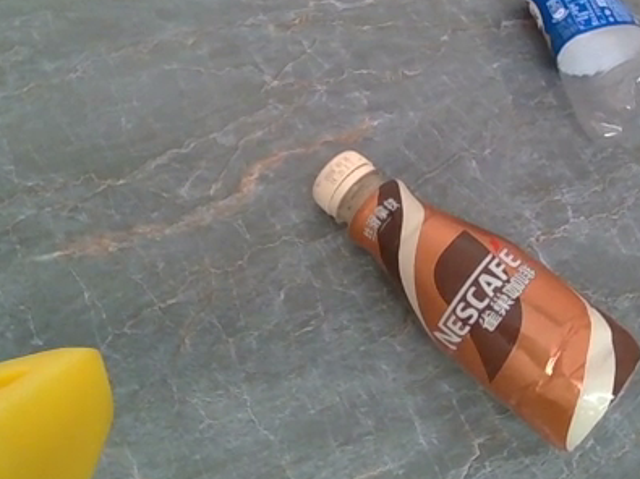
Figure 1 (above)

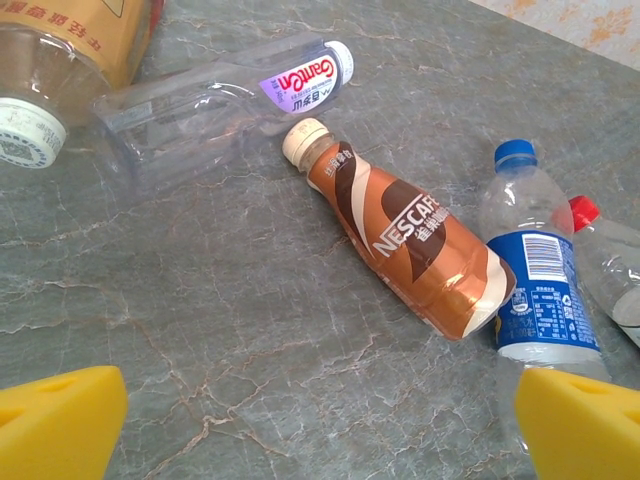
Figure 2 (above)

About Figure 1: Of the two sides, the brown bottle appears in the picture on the right.
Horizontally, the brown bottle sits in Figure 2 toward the right.
